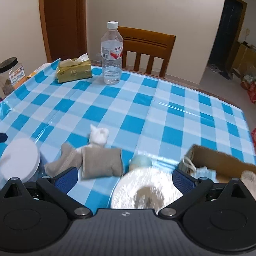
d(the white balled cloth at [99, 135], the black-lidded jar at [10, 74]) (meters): 0.397
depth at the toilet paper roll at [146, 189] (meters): 0.177
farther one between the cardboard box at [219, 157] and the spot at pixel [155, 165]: spot at pixel [155, 165]
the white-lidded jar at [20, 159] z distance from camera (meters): 0.212
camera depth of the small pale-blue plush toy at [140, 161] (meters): 0.264
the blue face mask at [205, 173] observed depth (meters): 0.195
